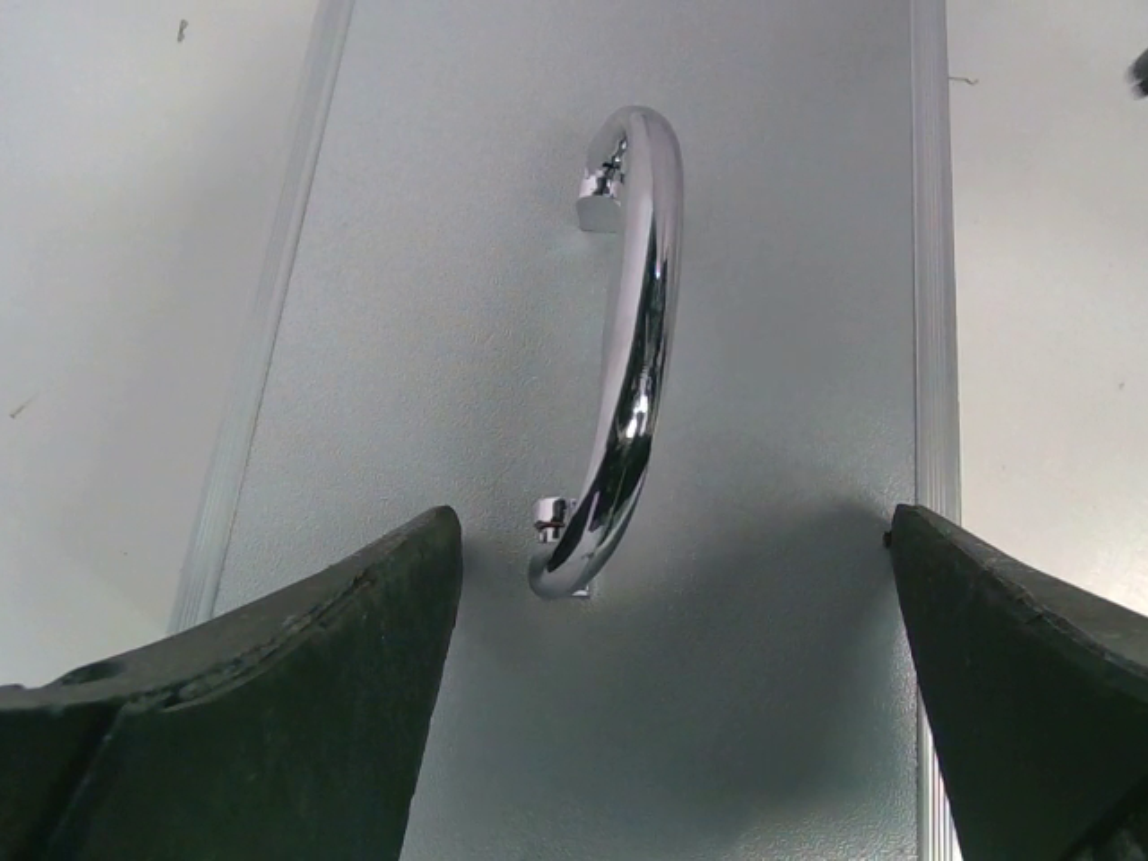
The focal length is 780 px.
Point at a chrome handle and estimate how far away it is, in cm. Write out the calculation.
Location: (632, 187)
Edge pixels: (580, 596), (646, 109)
Size in pixels = sqrt((646 - 580)^2 + (596 - 109)^2) = 491 px
Real size: about 8.7 cm
Depth = focal length * real size / size in pixels = 780 * 8.7 / 491 = 13.8 cm
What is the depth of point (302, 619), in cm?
9.1
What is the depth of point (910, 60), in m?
0.183
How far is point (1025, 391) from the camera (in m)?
0.329
